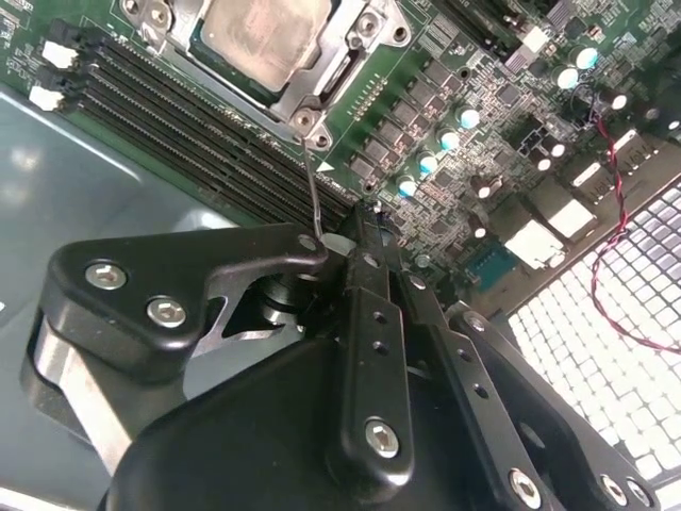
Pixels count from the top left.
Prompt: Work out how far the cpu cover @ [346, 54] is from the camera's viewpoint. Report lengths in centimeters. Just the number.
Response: 17.3

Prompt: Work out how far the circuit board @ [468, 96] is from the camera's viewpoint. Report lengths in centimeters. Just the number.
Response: 18.4

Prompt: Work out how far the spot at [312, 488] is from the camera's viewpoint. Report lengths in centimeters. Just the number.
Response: 5.8

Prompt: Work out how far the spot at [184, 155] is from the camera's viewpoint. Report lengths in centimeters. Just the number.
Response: 20.2

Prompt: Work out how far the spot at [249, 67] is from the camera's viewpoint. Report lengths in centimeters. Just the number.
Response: 17.3

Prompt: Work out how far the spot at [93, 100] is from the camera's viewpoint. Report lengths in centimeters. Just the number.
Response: 18.6

